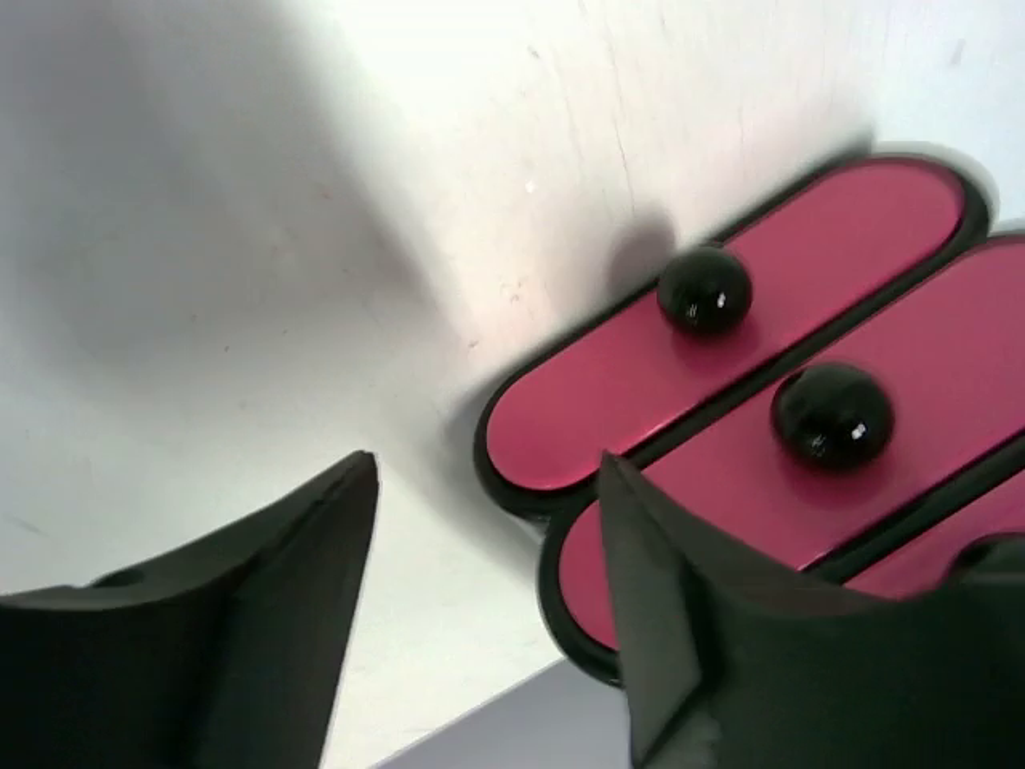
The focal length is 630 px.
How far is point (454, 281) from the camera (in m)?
0.20
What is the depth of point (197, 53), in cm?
13.8
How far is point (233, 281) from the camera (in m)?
0.18
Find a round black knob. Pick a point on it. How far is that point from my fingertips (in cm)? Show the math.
Where the fingertips would meet: at (486, 464), depth ≈ 14.9 cm
Round black knob: at (830, 409), depth ≈ 16.0 cm
Ahead = object depth − fingertip depth = 16.0 − 14.9 = 1.1 cm
Right of the fingertips ≈ 8.8 cm
Down from the fingertips ≈ -1.3 cm
Distance = √(ahead² + right² + down²) = √(1.1² + 8.8² + (-1.3)²) = 9.0 cm
